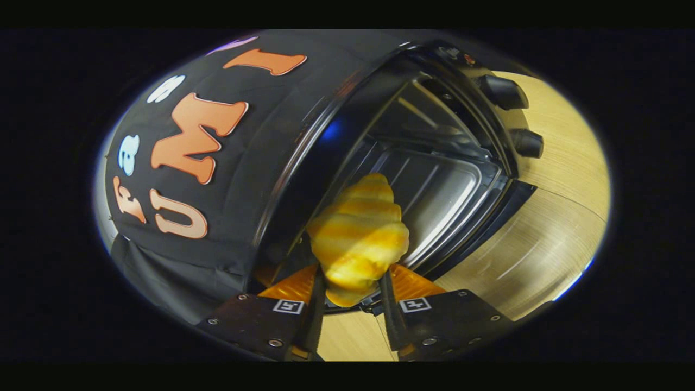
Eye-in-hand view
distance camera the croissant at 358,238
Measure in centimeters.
Approximately 10.8 centimeters
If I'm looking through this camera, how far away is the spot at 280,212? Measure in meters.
Approximately 0.077 meters
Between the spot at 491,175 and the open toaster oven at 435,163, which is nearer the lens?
The spot at 491,175
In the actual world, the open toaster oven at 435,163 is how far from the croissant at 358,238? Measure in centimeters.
Approximately 11.3 centimeters
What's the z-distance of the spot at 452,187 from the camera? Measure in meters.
Approximately 0.133 meters
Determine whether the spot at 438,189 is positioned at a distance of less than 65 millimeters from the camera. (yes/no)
No
